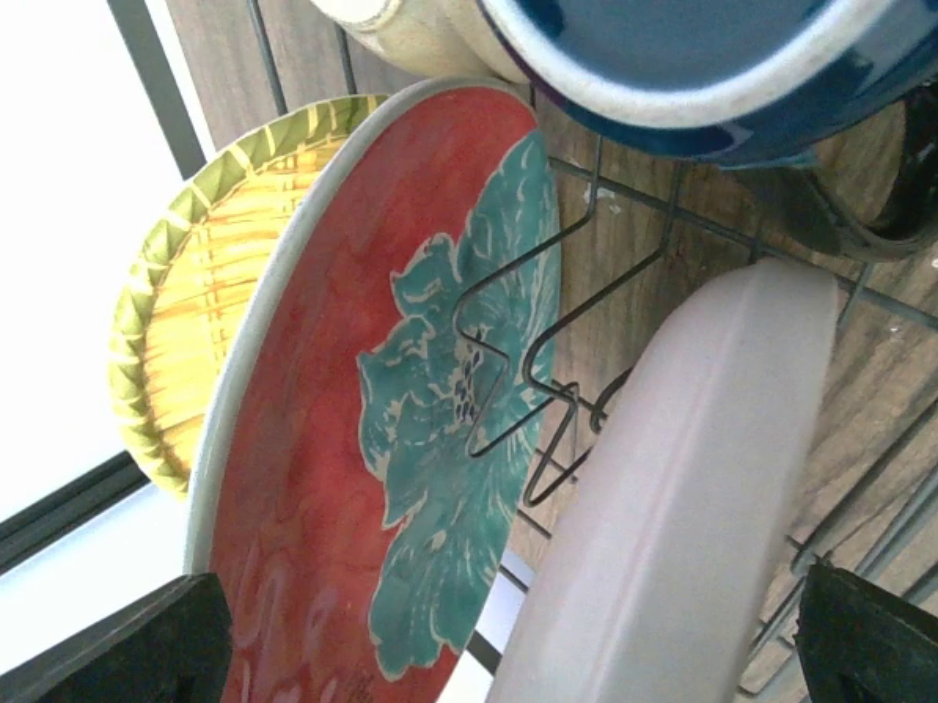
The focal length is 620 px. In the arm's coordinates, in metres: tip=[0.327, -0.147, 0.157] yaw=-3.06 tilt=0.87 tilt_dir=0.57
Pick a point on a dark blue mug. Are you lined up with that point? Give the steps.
Dark blue mug: at (707, 63)
Where the gripper would land if lowered vertically: (899, 236)
Gap right in the image ≈ -0.010 m
Gap up in the image ≈ 0.067 m
Image right, in the arm's axes = (cos(yaw), sin(yaw)) = (cos(-3.06), sin(-3.06)) = (-0.997, -0.082)
Image up, in the arm's axes = (-sin(yaw), cos(yaw)) = (0.082, -0.997)
Move = gap right * image right + gap up * image up = -0.010 * (-0.997, -0.082) + 0.067 * (0.082, -0.997) = (0.015, -0.066) m
Goal = tip + move = (0.327, -0.147) + (0.015, -0.066) = (0.342, -0.213) m
Length of the move = sqrt(0.015^2 + (-0.066)^2) = 0.068 m
Lined up (within 0.02 m)? 0.068 >= 0.02, so no
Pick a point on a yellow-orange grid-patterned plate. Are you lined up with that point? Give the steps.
Yellow-orange grid-patterned plate: at (181, 356)
Where the gripper would land if lowered vertically: (899, 236)
Gap right in the image ≈ -0.146 m
Gap up in the image ≈ -0.039 m
Image right, in the arm's axes = (cos(yaw), sin(yaw)) = (cos(-3.06), sin(-3.06)) = (-0.997, -0.082)
Image up, in the arm's axes = (-sin(yaw), cos(yaw)) = (0.082, -0.997)
Move = gap right * image right + gap up * image up = -0.146 * (-0.997, -0.082) + (-0.039) * (0.082, -0.997) = (0.142, 0.051) m
Goal = tip + move = (0.327, -0.147) + (0.142, 0.051) = (0.469, -0.096) m
Length of the move = sqrt(0.142^2 + 0.051^2) = 0.151 m
Lined up (within 0.02 m)? 0.151 >= 0.02, so no
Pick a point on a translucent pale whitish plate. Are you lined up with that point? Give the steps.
Translucent pale whitish plate: at (677, 535)
Where the gripper would land if lowered vertically: (899, 236)
Gap right in the image ≈ 0.015 m (as if seen from straight overhead; perspective puts the point's pixel left of the landing spot)
Gap up in the image ≈ 0.019 m (as if seen from straight overhead; perspective puts the point's pixel below the landing spot)
Image right, in the arm's axes = (cos(yaw), sin(yaw)) = (cos(-3.06), sin(-3.06)) = (-0.997, -0.082)
Image up, in the arm's axes = (-sin(yaw), cos(yaw)) = (0.082, -0.997)
Move = gap right * image right + gap up * image up = 0.015 * (-0.997, -0.082) + 0.019 * (0.082, -0.997) = (-0.013, -0.020) m
Goal = tip + move = (0.327, -0.147) + (-0.013, -0.020) = (0.314, -0.167) m
Length of the move = sqrt((-0.013)^2 + (-0.020)^2) = 0.024 m
Lined up (within 0.02 m)? 0.024 >= 0.02, so no
